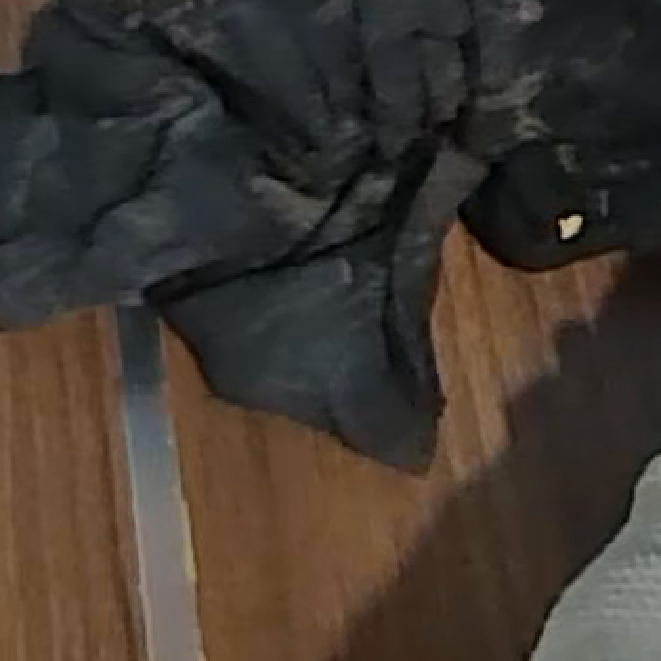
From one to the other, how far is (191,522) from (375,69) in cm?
7.9

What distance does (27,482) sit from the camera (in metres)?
0.232

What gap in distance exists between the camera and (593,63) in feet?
0.721

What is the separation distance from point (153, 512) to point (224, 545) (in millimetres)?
13

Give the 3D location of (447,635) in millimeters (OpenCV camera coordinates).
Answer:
(19, 49, 221)

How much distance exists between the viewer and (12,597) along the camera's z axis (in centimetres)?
22.3

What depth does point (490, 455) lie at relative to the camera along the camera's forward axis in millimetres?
234

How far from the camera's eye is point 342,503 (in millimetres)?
231

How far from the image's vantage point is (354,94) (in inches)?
8.80

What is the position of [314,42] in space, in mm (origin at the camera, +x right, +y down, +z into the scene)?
(-3, -45, 218)

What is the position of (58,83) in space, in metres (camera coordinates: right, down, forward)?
(-0.048, -0.044, 0.245)

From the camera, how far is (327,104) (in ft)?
0.738

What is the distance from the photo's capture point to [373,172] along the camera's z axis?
0.243 metres

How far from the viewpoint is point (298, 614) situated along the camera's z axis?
0.729 feet

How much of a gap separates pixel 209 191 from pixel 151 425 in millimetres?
43
